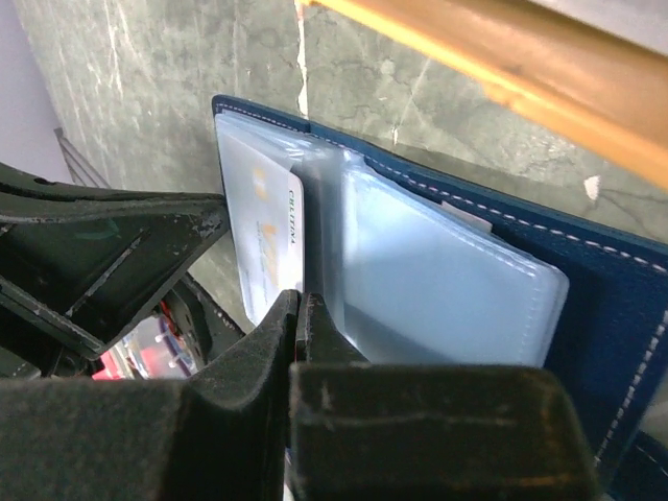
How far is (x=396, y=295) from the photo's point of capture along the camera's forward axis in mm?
124

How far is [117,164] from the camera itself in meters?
0.372

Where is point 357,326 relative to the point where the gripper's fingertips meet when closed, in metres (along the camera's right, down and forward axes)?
(0.017, 0.006, -0.004)

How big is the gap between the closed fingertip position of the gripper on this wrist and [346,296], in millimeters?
15

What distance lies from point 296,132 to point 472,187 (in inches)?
2.54

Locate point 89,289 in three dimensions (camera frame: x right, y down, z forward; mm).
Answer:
(-103, 16, 186)

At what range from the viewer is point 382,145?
117 millimetres

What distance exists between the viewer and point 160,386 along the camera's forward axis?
0.033 metres

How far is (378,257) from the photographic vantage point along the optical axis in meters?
0.124

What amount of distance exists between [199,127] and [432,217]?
5.48 inches

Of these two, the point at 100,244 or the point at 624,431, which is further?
the point at 100,244

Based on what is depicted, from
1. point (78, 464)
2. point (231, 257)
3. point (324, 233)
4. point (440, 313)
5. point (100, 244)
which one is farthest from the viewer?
point (231, 257)

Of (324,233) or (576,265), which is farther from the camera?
(324,233)

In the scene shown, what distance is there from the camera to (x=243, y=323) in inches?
10.55

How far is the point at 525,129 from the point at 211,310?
0.863 feet

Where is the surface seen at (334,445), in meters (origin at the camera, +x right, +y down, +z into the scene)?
(0.000, 0.013, 0.031)

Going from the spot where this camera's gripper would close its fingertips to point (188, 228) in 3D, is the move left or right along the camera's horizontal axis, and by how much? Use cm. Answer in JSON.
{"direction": "left", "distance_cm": 5.3}

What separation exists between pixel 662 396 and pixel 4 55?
0.637m

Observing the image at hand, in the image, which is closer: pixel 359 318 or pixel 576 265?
pixel 576 265

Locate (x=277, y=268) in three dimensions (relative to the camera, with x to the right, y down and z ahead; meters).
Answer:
(-0.020, 0.007, 0.162)

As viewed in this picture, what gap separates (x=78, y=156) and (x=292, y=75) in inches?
18.61

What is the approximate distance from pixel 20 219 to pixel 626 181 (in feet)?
0.606

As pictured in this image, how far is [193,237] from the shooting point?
198mm

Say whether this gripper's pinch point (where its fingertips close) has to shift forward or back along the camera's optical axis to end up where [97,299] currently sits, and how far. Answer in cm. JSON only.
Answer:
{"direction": "forward", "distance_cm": 4.1}

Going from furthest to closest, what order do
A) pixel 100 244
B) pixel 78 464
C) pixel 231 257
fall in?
pixel 231 257
pixel 100 244
pixel 78 464

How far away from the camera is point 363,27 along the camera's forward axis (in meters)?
0.106

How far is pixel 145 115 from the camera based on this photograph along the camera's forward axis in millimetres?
259
